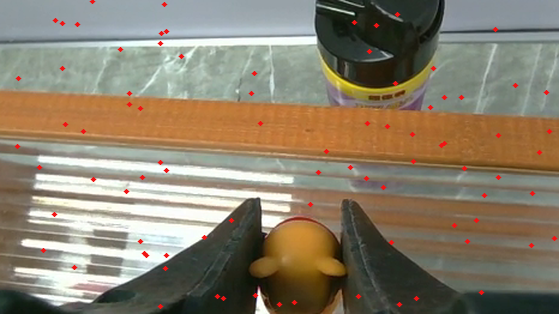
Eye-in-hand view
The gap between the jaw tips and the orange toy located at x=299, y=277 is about 3.3 centimeters.
